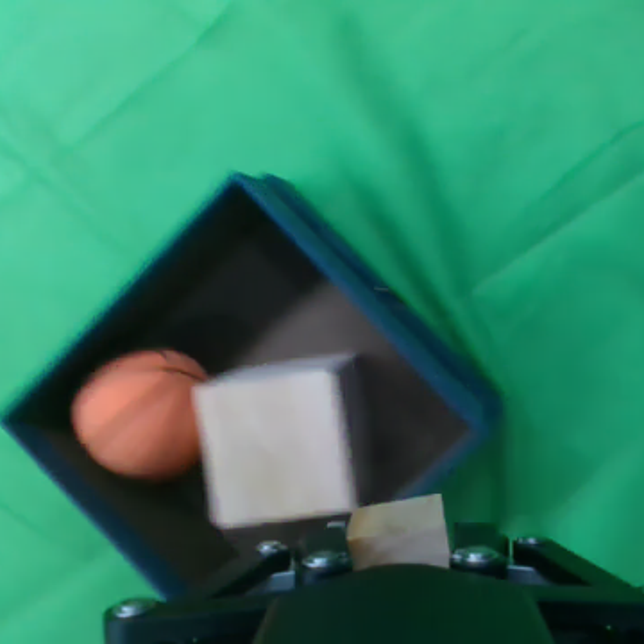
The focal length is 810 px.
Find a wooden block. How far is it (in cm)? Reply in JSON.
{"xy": [278, 444], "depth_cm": 33.3}
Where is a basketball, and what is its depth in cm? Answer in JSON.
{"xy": [133, 415], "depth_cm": 34.1}
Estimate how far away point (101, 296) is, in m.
0.404
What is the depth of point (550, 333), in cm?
38.3
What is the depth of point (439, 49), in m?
0.377
